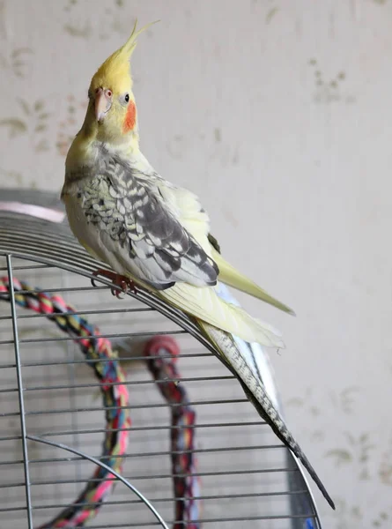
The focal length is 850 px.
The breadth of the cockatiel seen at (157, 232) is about seven centimetres.
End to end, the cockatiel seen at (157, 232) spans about twenty-nine centimetres.
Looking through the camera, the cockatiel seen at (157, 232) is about fifty-one centimetres away.
